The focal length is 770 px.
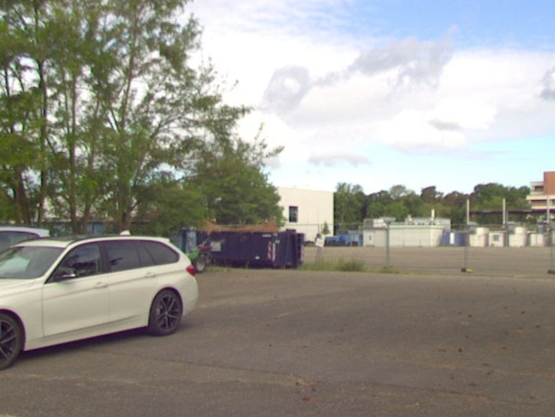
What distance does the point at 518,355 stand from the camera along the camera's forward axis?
29.6ft

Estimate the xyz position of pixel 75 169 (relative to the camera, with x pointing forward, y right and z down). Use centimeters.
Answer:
(2245, -591, -109)

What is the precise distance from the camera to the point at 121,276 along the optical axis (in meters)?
10.3

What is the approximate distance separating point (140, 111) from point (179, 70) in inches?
139

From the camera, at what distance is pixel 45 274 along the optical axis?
9234 millimetres

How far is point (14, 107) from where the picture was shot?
17616mm

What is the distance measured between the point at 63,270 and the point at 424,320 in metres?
5.67

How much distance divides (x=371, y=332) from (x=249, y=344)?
1892 mm

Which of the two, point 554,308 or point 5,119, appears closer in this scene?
point 554,308

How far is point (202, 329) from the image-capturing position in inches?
458

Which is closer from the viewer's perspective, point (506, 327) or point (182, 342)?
point (182, 342)

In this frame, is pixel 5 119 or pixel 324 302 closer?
pixel 324 302

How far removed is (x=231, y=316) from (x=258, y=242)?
64.6 feet

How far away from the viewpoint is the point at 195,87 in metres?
24.0

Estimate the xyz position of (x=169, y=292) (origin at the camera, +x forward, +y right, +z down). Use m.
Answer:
(11.27, -1.60, 1.19)

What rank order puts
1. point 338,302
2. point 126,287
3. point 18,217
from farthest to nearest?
point 18,217, point 338,302, point 126,287

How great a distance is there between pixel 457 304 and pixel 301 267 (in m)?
19.6

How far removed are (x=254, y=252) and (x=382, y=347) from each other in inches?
917

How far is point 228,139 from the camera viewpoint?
24543mm

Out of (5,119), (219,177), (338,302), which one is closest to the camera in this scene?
(338,302)

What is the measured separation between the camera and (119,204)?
77.7ft

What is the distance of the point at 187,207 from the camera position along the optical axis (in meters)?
21.1

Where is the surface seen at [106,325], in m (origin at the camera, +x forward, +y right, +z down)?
(9.92, -2.21, 1.46)
